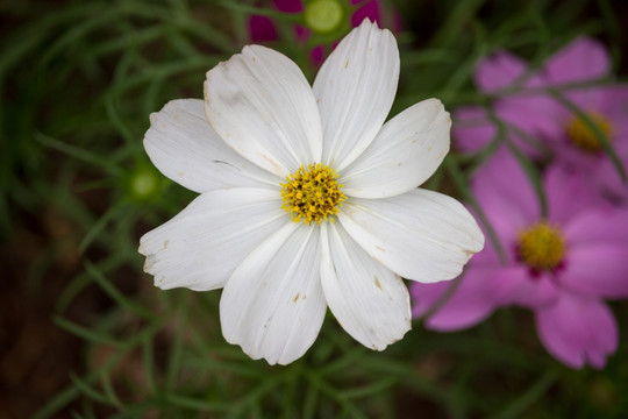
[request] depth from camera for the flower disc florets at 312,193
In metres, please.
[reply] 0.210
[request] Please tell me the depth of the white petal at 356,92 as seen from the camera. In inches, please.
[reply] 8.0
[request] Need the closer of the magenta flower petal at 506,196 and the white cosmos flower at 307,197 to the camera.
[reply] white cosmos flower
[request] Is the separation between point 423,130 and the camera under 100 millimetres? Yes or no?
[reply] No.
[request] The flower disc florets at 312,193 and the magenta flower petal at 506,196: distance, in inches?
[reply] 3.3
